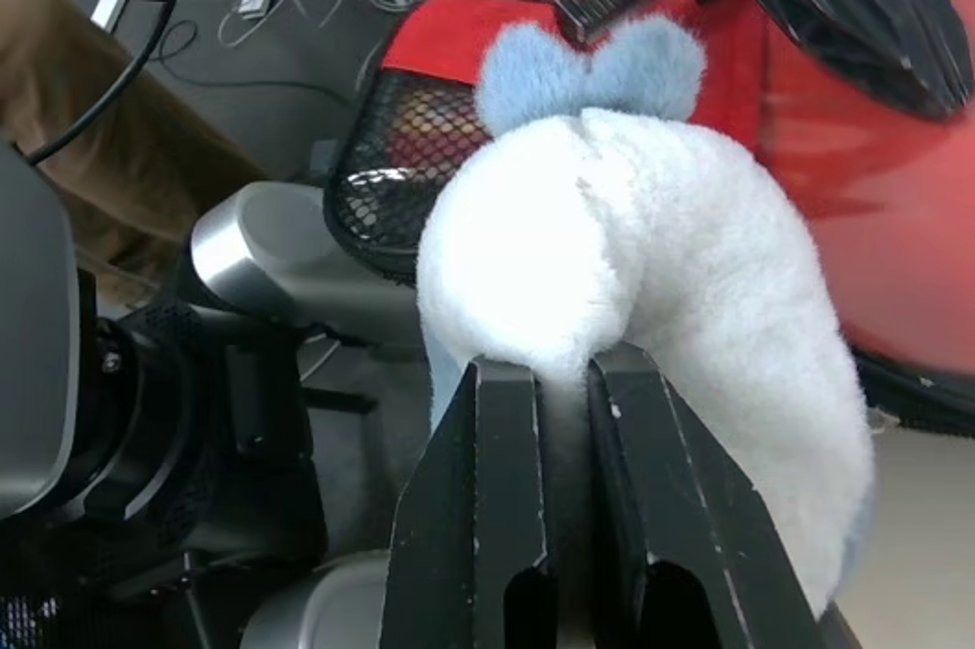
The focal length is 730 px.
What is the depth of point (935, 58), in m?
0.181
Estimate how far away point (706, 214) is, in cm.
10.3
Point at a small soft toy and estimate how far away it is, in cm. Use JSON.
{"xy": [612, 222], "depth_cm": 9.4}
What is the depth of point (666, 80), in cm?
11.7
